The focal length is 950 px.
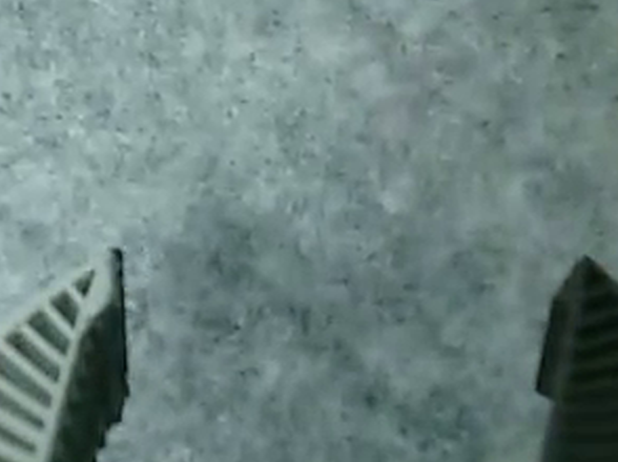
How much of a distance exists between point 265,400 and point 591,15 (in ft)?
0.278

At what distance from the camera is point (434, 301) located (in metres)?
0.166

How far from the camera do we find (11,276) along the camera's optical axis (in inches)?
6.18

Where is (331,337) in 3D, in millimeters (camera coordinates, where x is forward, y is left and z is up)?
(164, -4, -18)

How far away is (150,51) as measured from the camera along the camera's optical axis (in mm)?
154

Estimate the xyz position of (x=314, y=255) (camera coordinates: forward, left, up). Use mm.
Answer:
(162, -1, -4)

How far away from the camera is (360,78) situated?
15.9 centimetres

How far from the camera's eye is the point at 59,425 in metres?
0.097

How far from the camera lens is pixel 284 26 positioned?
156 mm

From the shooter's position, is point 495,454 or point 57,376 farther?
point 495,454

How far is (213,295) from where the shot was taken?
0.161 meters

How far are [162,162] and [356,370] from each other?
4.8 centimetres

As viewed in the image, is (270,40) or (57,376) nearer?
(57,376)

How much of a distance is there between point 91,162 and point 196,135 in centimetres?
1.8

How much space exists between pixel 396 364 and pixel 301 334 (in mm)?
17

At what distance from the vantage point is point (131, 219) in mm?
158

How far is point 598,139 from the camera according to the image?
0.165 meters

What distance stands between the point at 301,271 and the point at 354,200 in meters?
0.015

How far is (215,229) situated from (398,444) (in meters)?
0.049

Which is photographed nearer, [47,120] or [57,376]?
[57,376]

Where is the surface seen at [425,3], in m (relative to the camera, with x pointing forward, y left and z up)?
(0.159, -0.019, 0.038)
